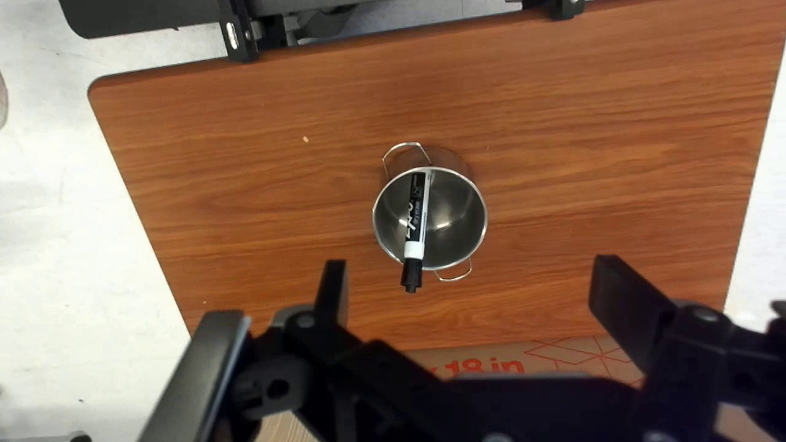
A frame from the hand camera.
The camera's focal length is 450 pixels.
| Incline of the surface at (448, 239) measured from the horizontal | 88 degrees |
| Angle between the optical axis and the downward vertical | 28 degrees |
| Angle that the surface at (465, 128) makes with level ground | 0 degrees |
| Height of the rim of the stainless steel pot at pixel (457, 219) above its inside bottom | 6.9 cm |
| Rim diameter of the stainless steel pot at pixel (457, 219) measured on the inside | 9.3 cm |
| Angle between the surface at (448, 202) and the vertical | 83 degrees |
